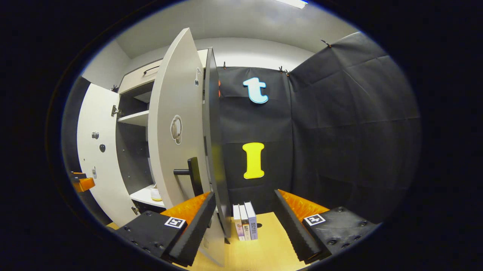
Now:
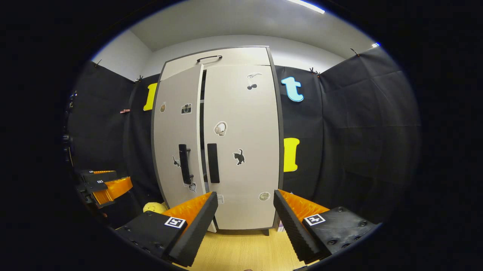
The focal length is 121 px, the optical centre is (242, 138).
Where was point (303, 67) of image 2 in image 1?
[272, 67]
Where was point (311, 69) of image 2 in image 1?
[280, 68]
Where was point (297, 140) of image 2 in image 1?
[261, 145]
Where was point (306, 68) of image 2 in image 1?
[275, 67]
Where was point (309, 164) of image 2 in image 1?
[278, 169]
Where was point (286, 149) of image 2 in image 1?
[248, 154]
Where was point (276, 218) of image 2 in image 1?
[222, 229]
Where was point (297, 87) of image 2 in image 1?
[261, 88]
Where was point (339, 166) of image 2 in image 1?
[312, 171]
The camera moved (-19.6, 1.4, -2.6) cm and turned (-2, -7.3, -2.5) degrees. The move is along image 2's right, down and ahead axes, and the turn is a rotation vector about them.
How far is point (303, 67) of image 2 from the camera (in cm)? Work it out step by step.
Match in image 1: (272, 67)
Lens distortion: too large to triangulate
Depth by eye ~ 99.0 cm
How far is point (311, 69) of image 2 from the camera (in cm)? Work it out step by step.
Match in image 1: (280, 68)
Lens distortion: too large to triangulate
Depth by eye ~ 97.6 cm
